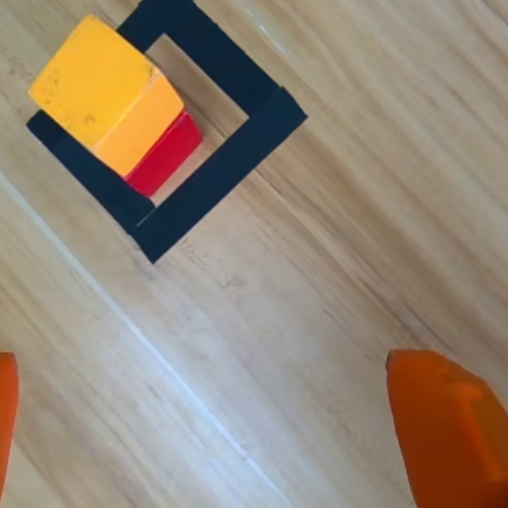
Query: What does the yellow cube measure across?
Result: 5.1 centimetres.
